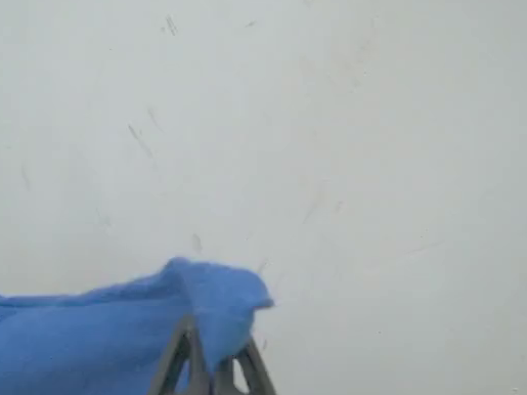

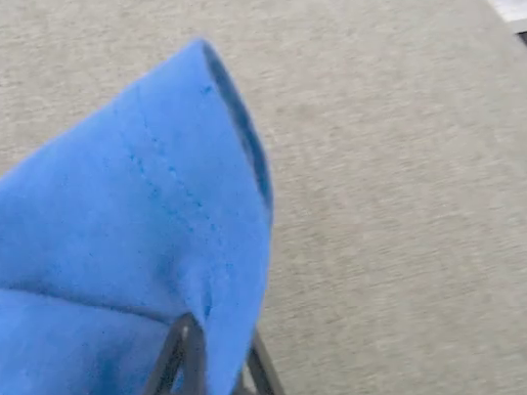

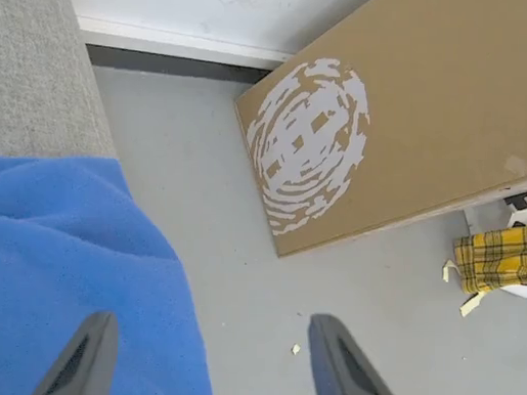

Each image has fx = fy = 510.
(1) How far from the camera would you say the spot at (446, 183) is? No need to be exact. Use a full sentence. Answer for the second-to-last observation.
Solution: Measured from the camera, the spot at (446, 183) is 21 cm away.
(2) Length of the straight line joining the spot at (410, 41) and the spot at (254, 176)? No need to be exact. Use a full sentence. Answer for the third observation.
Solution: The segment joining the spot at (410, 41) and the spot at (254, 176) has a length of 27 cm.
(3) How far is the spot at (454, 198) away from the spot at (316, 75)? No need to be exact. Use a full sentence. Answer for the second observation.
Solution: The 3D distance between the spot at (454, 198) and the spot at (316, 75) comes to 8 cm.
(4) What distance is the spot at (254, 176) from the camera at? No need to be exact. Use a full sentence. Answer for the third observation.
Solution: From the lens, the spot at (254, 176) is about 74 cm away.
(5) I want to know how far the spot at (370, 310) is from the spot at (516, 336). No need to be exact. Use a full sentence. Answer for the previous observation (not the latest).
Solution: Measured point to point, the spot at (370, 310) and the spot at (516, 336) are 5 cm apart.
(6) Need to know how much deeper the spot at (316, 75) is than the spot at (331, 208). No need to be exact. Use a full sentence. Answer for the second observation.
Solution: The distance from the camera to the spot at (316, 75) minus the distance to the spot at (331, 208) comes out to 4 cm.
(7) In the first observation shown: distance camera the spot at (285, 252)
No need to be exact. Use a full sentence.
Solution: The z-distance from the camera to the spot at (285, 252) is 43 cm.
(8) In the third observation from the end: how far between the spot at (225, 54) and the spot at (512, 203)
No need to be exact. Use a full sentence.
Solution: The straight-line distance between the spot at (225, 54) and the spot at (512, 203) is 24 cm.
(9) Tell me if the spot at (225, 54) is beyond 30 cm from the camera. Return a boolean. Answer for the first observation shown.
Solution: True
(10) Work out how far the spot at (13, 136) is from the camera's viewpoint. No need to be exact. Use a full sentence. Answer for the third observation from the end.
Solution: Relative to the camera, the spot at (13, 136) sits at a depth of 50 cm.
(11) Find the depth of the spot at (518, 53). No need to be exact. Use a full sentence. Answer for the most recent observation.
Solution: The range from the camera to the spot at (518, 53) is 51 cm.
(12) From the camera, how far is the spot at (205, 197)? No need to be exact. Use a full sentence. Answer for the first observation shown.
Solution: Along the camera's viewing axis, the spot at (205, 197) is 44 cm out.
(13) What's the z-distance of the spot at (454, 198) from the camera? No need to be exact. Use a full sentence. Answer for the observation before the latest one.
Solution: From the lens, the spot at (454, 198) is about 21 cm away.
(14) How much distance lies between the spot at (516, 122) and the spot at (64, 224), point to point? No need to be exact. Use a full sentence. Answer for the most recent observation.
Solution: Going straight from the spot at (516, 122) to the spot at (64, 224) covers 47 cm.
